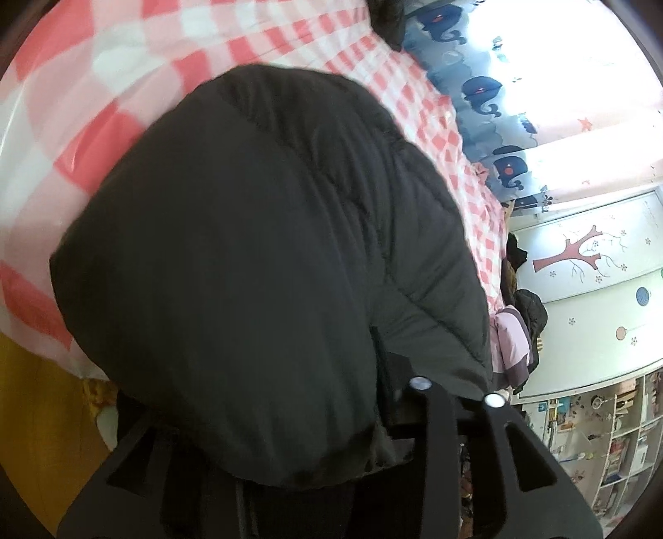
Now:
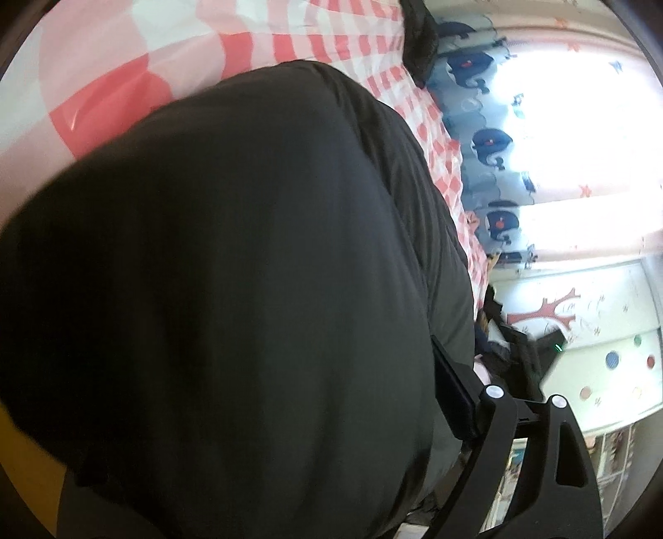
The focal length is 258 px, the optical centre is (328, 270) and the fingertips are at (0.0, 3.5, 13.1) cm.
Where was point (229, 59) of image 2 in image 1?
[188, 78]
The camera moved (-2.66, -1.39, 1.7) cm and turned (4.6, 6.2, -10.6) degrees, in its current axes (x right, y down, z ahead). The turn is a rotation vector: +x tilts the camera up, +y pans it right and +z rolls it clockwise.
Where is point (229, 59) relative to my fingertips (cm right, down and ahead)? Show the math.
Same point in image 1: (188, 78)
Lens distortion: too large to triangulate
Depth by eye ≈ 12.4 cm
Right of the camera ≈ -6.9 cm
Down from the camera ≈ -14.7 cm
From the fingertips = (right, down, depth) − fingertips = (-6.9, -14.7, 12.4) − (0.0, 3.5, 13.1) = (-6.9, -18.2, -0.7) cm
Would closing now pinch that exact spot? no
